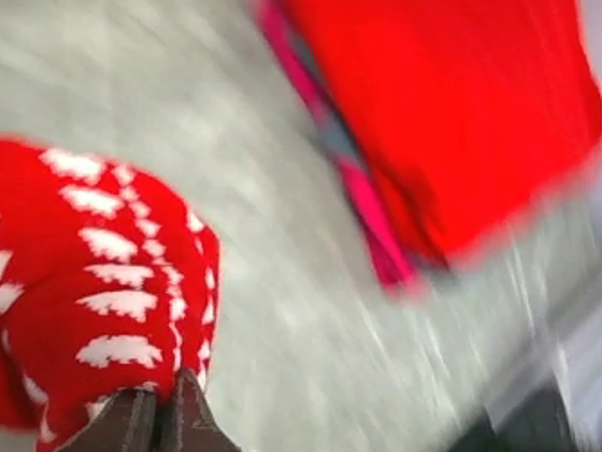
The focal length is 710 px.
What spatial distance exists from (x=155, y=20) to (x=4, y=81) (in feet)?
0.311

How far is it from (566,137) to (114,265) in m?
0.468

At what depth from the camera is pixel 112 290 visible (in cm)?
13.8

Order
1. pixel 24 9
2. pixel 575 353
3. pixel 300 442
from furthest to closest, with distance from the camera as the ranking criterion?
1. pixel 575 353
2. pixel 300 442
3. pixel 24 9

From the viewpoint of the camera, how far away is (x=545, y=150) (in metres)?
0.517

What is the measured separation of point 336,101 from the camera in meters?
0.408

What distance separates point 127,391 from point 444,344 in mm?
393

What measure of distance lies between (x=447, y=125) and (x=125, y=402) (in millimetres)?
353

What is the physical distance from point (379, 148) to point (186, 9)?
12.9 centimetres

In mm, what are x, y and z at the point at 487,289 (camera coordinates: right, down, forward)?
(134, 47, 537)

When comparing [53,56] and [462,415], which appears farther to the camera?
[462,415]

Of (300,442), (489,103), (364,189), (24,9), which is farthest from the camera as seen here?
(489,103)

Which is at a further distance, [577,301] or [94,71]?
[577,301]

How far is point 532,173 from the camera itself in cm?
49.7

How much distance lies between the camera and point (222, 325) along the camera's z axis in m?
0.361

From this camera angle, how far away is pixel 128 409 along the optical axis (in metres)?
0.109

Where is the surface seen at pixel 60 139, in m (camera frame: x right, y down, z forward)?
(-0.110, -0.040, 0.317)

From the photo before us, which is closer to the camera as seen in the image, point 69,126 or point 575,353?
point 69,126

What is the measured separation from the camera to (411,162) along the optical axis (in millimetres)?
411

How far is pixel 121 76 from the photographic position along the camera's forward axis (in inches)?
13.65

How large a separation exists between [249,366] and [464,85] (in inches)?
8.65

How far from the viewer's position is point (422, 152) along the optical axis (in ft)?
1.363

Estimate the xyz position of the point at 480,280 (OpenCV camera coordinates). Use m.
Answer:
(0.128, 0.040, 0.531)
